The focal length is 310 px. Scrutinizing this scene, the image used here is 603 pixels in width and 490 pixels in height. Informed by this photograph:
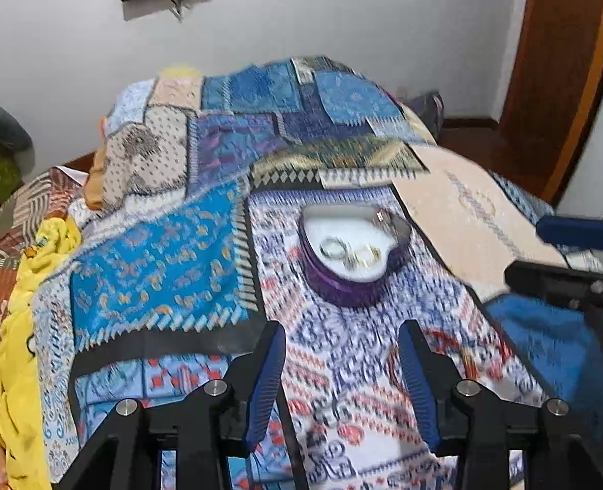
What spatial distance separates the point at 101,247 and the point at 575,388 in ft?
1.528

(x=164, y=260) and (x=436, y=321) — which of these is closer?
(x=436, y=321)

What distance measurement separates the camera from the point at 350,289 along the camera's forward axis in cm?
22.3

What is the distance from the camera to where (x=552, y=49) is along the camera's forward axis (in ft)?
3.644

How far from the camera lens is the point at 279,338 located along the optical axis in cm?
11.7

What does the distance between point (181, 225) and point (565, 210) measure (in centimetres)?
138.4

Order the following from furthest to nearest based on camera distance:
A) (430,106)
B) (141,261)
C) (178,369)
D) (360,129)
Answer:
(430,106)
(360,129)
(141,261)
(178,369)

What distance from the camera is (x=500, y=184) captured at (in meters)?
0.373

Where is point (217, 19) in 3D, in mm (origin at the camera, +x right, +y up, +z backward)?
(-423, 1022, -1116)

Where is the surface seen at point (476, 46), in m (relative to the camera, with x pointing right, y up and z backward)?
(1.070, 1.295, -1.456)

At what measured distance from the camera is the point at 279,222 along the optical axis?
0.313 metres

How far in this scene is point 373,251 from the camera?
254 millimetres

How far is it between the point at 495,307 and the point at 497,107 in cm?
229.0

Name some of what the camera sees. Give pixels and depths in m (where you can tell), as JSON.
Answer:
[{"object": "yellow cloth", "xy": [22, 329]}, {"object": "wooden door", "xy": [574, 50]}, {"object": "purple heart-shaped box", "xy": [338, 287], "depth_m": 0.225}, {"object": "blanket", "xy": [166, 257], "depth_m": 0.293}]

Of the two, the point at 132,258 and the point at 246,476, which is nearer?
the point at 246,476

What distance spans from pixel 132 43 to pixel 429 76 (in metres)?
1.660

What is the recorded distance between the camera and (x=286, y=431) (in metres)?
0.173

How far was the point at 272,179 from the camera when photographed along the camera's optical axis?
13.64 inches
